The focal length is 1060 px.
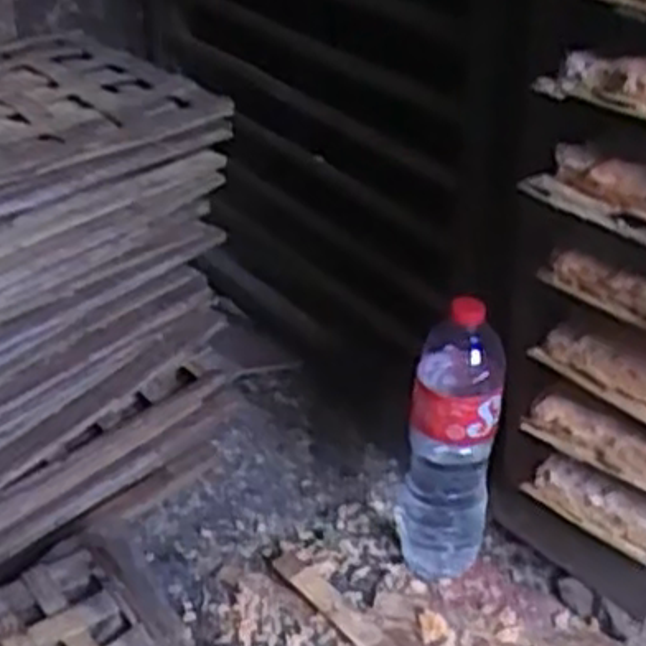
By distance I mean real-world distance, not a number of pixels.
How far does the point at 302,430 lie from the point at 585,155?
1.933 feet

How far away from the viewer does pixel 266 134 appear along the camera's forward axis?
1529 mm

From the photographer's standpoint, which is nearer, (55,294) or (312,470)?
(55,294)

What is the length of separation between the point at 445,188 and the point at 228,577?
1.708 ft

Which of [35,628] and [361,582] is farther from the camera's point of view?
[361,582]

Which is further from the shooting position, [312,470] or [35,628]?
[312,470]

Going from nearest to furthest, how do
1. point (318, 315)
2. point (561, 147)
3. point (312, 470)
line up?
point (561, 147) < point (312, 470) < point (318, 315)

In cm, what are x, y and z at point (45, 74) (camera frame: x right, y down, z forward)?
(-33.9, -30.3, 128.4)

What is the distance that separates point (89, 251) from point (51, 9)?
73.1 cm

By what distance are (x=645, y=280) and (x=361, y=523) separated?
49.0 centimetres

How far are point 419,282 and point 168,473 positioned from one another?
0.40 meters

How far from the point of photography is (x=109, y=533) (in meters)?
1.10

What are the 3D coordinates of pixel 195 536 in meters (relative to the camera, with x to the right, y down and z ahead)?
(-0.145, 0.242, 1.193)

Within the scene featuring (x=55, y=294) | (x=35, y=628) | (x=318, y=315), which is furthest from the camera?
(x=318, y=315)

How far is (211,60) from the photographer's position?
5.643 feet

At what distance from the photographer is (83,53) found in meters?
1.35

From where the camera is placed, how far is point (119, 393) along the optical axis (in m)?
1.20

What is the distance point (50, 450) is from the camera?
1130 millimetres

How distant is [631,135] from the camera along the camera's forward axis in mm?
815

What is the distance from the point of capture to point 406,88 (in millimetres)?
1286

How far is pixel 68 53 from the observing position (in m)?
1.36

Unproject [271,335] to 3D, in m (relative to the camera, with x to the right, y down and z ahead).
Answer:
(-0.074, 0.018, 1.511)

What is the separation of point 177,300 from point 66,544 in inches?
12.02
